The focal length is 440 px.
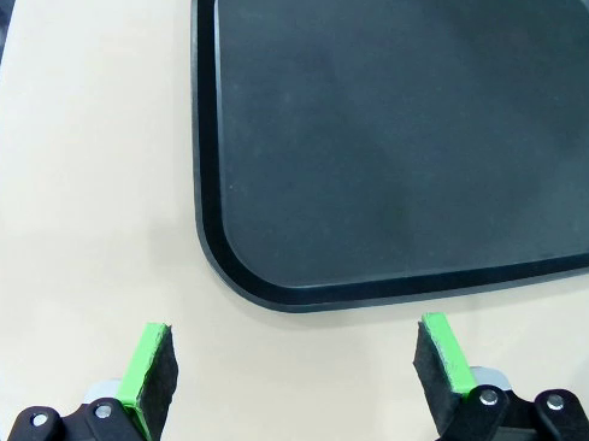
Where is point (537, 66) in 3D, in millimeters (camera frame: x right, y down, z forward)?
(182, -114, 277)

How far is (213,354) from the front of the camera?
0.254 meters

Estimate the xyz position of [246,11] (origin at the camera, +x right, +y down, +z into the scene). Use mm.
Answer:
(-33, -144, 276)

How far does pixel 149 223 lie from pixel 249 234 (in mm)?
64

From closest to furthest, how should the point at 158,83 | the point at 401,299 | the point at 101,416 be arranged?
1. the point at 101,416
2. the point at 401,299
3. the point at 158,83

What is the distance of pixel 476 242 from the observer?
0.260 m

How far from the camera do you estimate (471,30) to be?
0.279m

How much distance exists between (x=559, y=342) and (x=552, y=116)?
0.162 meters

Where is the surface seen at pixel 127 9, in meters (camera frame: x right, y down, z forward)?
(-0.125, -0.156, 0.281)

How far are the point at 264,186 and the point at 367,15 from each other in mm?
141

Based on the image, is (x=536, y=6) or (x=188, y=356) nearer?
(x=188, y=356)

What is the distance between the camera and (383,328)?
0.257 meters

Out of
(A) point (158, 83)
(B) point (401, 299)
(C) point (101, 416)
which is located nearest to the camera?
(C) point (101, 416)

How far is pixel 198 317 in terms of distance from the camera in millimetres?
256

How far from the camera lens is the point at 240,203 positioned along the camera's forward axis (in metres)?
0.261

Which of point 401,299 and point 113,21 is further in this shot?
point 113,21

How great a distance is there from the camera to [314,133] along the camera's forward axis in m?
0.267

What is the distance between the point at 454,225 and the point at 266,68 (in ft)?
0.515

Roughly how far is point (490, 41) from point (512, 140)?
0.252 ft

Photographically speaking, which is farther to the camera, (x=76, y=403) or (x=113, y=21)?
(x=113, y=21)

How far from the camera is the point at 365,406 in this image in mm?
251

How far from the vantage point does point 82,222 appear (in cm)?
26.2

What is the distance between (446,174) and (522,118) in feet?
0.248
